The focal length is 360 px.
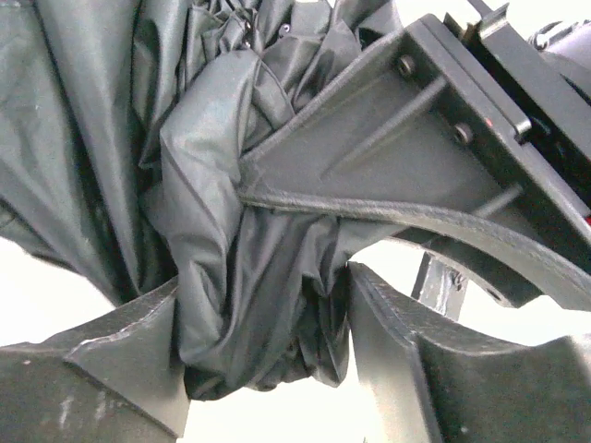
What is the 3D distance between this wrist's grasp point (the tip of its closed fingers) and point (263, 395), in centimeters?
8.8

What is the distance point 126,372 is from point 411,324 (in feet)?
0.20

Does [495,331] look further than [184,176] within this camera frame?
Yes

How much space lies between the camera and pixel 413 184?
111 millimetres

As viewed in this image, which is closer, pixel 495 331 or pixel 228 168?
pixel 228 168

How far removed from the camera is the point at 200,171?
10.6 cm

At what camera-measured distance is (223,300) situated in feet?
0.38

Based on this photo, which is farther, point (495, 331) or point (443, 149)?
point (495, 331)

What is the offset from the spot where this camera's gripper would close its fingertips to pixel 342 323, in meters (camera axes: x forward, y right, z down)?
(-0.016, 0.023, 0.017)

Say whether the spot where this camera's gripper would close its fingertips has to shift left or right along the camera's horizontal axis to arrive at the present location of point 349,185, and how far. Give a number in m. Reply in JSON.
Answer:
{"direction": "right", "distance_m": 0.022}

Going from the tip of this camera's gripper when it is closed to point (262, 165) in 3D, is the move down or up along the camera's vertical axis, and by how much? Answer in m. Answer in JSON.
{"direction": "up", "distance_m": 0.038}

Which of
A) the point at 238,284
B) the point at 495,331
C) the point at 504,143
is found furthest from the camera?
the point at 495,331

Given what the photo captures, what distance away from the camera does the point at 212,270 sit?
0.11 metres

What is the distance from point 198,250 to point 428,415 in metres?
0.07

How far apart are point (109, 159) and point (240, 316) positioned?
0.06m

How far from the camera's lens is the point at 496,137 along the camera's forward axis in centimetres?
9.7

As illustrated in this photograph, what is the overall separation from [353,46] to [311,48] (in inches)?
0.54

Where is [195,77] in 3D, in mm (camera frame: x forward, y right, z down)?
(116, -33, -48)

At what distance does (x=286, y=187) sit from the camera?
115 mm

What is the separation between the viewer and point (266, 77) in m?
0.12

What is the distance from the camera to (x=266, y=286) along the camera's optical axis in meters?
0.12

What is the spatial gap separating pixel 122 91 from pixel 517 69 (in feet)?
0.38

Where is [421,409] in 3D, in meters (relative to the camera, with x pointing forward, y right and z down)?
(0.065, 0.022, 0.033)

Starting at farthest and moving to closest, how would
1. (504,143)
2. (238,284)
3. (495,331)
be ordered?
(495,331) → (238,284) → (504,143)

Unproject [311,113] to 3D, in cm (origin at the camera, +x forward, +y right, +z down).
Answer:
(11.2, 0.4, -3.5)

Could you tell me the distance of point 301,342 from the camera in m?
0.13

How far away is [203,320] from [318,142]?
65 millimetres
